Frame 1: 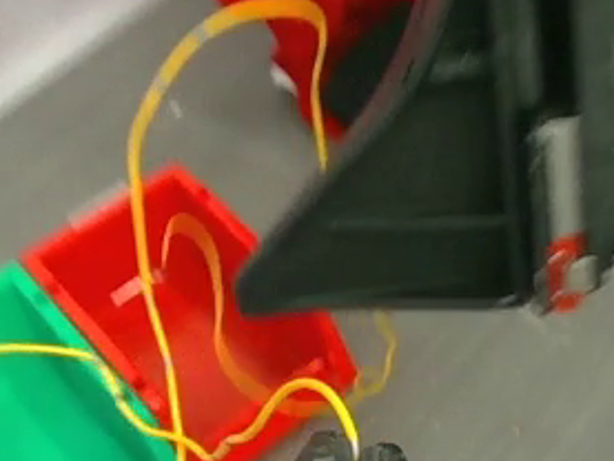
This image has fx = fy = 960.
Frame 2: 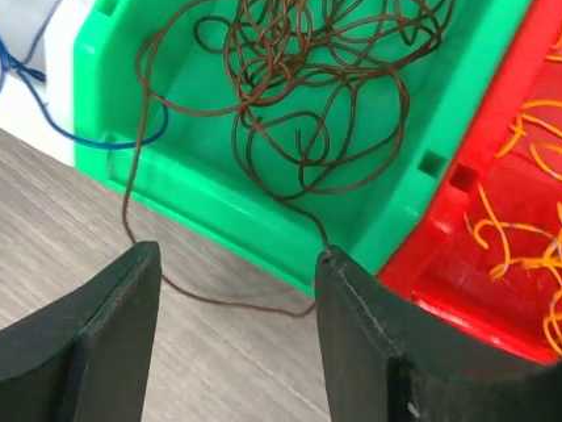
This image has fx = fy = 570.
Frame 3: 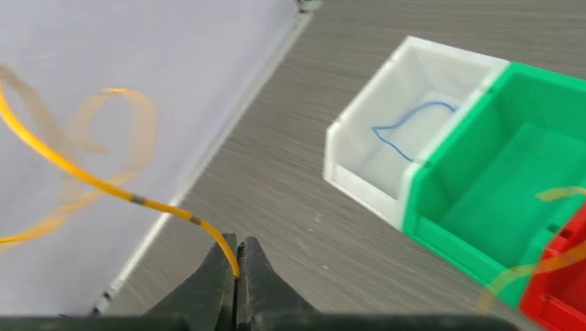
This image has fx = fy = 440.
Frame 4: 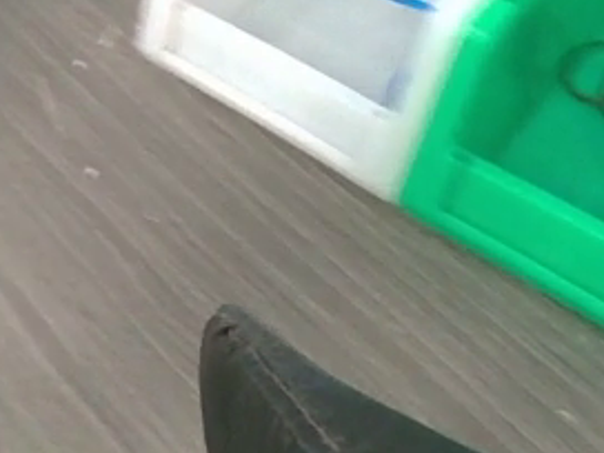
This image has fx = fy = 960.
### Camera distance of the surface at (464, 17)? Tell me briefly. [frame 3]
About 59.8 centimetres.

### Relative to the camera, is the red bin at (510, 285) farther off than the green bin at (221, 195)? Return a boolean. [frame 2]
True

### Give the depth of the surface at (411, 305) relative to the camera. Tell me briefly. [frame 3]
43.3 centimetres or so.

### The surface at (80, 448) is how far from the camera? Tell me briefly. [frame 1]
Roughly 59.7 centimetres.

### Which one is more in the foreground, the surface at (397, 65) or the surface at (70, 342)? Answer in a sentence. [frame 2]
The surface at (70, 342) is closer.

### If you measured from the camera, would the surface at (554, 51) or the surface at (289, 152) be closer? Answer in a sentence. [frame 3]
Pretty sure it's the surface at (554, 51).

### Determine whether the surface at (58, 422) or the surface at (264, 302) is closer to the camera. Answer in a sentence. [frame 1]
The surface at (264, 302) is closest.

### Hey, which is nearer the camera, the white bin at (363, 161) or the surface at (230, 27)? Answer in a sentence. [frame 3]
The white bin at (363, 161) is nearer the lens.

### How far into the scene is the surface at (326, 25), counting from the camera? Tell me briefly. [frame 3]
About 73.7 centimetres.

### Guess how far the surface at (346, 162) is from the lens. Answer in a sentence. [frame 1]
It's about 25.2 centimetres away.

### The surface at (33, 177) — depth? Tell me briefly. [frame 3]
About 60.7 centimetres from the camera.

